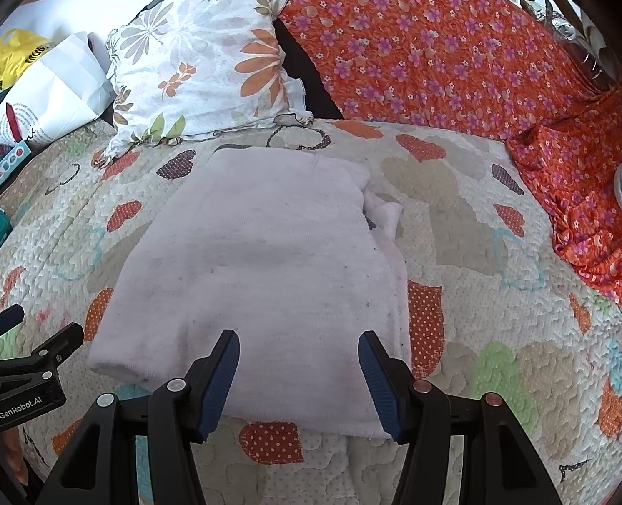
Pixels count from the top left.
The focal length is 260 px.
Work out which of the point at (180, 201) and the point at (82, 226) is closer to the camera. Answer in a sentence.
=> Of the two, the point at (180, 201) and the point at (82, 226), the one nearest the camera is the point at (180, 201).
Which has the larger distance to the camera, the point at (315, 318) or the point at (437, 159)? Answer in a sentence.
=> Of the point at (315, 318) and the point at (437, 159), the one sitting further away is the point at (437, 159).
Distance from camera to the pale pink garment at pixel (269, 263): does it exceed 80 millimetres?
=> yes
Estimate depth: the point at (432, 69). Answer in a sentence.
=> The range from the camera to the point at (432, 69) is 363 millimetres.
